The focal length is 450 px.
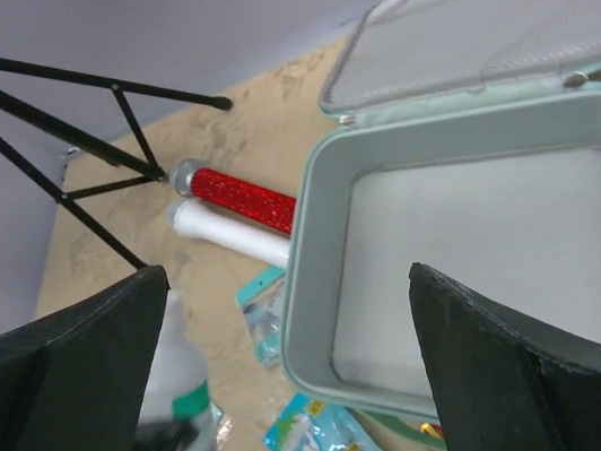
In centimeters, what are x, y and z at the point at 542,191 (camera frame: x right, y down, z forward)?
(19.4, -2.7, 35.9)

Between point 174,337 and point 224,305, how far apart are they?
11.74 inches

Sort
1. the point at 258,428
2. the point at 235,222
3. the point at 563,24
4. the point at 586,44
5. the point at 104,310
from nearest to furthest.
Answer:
the point at 104,310, the point at 586,44, the point at 563,24, the point at 258,428, the point at 235,222

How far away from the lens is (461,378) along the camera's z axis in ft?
0.346

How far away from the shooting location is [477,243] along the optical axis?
37.5 centimetres

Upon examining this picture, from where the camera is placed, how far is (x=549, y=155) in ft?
1.194

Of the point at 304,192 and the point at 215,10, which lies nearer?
the point at 304,192

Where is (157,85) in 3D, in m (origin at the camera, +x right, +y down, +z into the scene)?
(-0.215, -0.211, 0.659)

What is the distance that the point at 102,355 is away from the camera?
98 mm

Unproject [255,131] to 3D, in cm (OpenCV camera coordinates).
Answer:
(-5.8, -12.1, 57.4)

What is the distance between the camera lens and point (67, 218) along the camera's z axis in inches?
30.55

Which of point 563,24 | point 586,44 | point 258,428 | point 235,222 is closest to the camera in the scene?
point 586,44

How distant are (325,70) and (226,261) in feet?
0.855

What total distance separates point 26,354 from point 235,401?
426mm

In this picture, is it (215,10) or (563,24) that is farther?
(215,10)

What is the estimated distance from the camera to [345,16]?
1.778 feet

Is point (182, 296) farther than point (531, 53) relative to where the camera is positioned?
Yes

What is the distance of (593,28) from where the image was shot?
30.5 cm

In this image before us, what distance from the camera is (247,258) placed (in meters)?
0.515

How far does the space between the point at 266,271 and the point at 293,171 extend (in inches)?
4.74

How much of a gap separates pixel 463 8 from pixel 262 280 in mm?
332

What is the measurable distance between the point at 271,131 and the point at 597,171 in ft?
1.144

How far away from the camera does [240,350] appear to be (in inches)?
18.99
